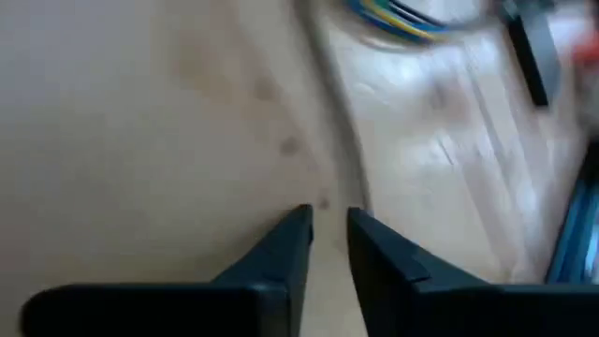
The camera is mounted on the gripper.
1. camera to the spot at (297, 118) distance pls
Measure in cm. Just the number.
10
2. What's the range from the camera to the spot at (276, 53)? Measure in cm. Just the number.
10
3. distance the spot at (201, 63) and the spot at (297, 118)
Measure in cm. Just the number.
3
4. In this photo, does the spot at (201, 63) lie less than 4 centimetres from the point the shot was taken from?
Nope.
